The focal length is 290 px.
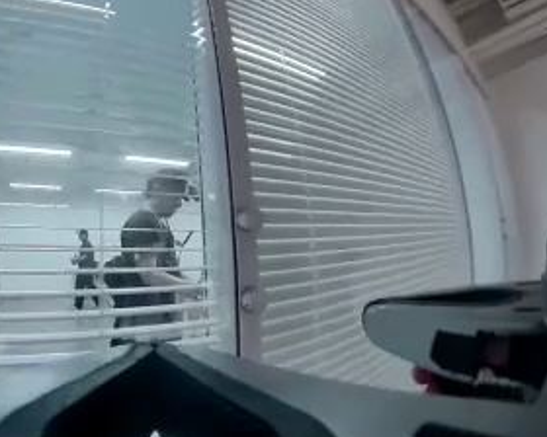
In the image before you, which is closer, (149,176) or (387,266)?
(149,176)

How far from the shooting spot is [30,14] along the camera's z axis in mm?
190

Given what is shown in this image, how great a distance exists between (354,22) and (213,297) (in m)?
0.680

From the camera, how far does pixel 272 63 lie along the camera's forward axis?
1.371 ft

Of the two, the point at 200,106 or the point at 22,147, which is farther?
the point at 200,106

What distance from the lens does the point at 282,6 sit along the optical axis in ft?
1.522

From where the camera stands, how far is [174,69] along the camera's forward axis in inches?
12.07

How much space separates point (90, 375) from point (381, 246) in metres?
0.541

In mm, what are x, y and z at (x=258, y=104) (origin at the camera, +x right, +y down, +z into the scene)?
(-13, -150, 383)

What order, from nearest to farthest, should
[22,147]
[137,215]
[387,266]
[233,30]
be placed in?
[22,147] < [137,215] < [233,30] < [387,266]

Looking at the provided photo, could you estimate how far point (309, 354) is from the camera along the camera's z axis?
1.322ft

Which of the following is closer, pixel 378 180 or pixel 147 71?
pixel 147 71

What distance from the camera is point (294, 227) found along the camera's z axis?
1.310ft

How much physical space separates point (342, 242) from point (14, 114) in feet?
1.492

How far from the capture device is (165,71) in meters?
0.297

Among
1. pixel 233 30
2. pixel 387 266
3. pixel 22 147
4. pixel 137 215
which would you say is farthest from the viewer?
pixel 387 266

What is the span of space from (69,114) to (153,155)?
0.312 ft

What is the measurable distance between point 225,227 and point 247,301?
88mm

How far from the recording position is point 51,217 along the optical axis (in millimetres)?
204

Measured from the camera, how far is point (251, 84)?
1.243 feet

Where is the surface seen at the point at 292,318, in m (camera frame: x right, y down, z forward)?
(0.028, 0.127, 0.384)

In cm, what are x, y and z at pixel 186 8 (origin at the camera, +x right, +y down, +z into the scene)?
(-9.3, -27.7, 32.7)

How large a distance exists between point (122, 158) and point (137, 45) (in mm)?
140
